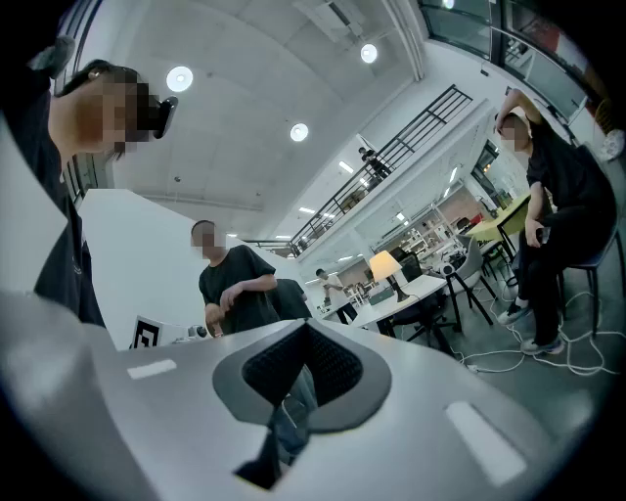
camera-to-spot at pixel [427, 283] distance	3 feet
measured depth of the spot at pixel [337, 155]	16 feet
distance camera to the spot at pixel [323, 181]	19 feet
